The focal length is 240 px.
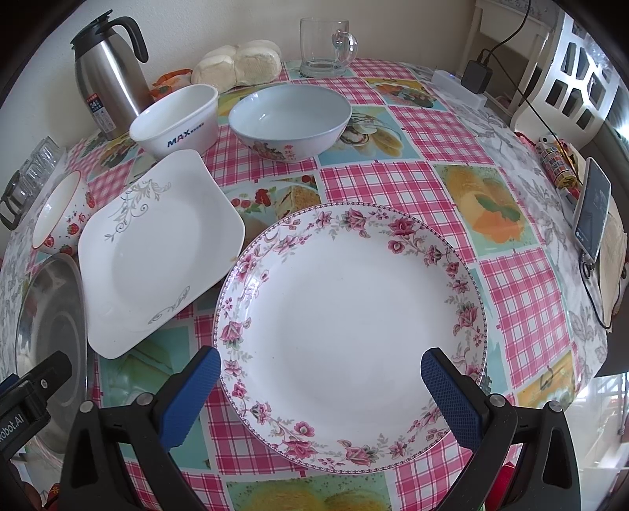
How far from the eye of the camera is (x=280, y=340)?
0.517 feet

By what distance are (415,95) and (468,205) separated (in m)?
0.241

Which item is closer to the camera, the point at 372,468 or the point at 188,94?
the point at 372,468

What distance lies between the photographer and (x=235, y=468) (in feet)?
0.410

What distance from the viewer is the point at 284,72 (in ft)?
1.062

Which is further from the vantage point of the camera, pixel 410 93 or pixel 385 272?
pixel 410 93

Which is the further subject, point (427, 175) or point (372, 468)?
point (427, 175)

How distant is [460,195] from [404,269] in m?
0.124

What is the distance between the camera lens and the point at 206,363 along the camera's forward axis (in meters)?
0.088

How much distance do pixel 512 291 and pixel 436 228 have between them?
0.099m

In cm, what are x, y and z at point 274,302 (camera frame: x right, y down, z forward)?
(-3.1, 1.8, 16.5)

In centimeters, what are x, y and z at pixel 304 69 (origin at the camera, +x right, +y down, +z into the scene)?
(-2.6, -36.9, 31.2)

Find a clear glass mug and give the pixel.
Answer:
[326, 47]

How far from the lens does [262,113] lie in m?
0.209

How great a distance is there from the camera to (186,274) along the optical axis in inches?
6.79

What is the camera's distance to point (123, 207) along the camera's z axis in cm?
18.8

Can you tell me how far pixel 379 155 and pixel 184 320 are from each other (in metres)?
0.245

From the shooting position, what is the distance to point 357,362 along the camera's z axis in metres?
0.153
